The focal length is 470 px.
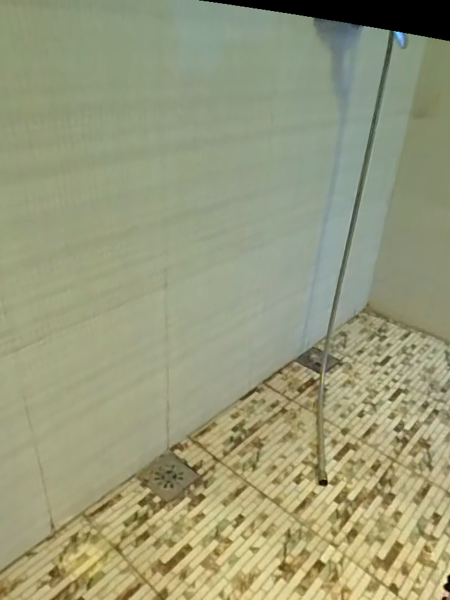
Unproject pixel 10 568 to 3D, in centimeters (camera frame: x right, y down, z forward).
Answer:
(-40.2, 50.4, 87.7)

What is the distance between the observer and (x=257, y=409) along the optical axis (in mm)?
1274

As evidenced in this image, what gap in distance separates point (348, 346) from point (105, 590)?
0.993m

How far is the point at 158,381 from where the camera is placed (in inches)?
41.58

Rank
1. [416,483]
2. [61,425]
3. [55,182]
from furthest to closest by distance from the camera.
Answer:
[416,483], [61,425], [55,182]

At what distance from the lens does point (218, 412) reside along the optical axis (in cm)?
123.3

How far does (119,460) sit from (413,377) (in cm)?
89.5

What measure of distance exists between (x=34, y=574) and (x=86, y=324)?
19.19 inches

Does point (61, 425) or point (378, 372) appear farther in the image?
point (378, 372)

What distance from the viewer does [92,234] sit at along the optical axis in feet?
2.426

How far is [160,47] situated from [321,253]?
728 mm

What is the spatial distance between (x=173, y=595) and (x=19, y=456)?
37.2 centimetres

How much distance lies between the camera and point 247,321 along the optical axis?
121.0 centimetres

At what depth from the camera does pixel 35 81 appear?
23.06 inches

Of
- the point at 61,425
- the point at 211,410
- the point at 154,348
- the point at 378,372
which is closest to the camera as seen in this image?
the point at 61,425

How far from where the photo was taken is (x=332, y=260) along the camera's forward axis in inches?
52.46

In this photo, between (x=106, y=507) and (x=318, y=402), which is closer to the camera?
(x=106, y=507)

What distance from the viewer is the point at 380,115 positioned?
1.197 metres

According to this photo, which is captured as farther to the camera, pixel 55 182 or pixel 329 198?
pixel 329 198

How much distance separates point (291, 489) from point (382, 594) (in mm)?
262

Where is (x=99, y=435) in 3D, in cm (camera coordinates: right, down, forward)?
(-25.9, 27.9, 96.4)

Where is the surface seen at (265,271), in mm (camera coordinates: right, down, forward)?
(102, -72, 1175)

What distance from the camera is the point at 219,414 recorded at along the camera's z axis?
1.219m
